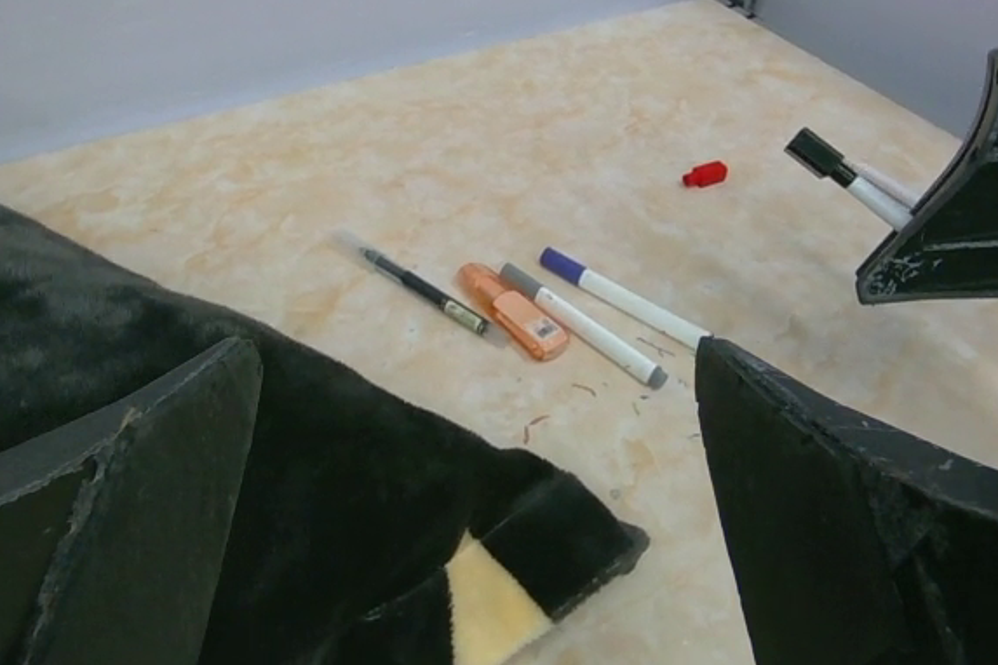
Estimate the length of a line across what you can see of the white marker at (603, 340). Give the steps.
Physical size ≈ 12.3 cm
Edge pixels: (502, 268), (665, 384)
Size in the image = √((665 − 502)² + (384 − 268)²) = 200 px
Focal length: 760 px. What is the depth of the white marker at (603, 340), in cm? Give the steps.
Depth = focal length × physical size / size in the image = 760 × 12.3 / 200 = 46.7 cm
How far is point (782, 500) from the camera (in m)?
0.106
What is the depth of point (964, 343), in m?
0.453
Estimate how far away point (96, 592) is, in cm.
8.6
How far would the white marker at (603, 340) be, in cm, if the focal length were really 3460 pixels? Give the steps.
Depth = focal length × physical size / size in the image = 3460 × 12.3 / 200 = 212.8 cm
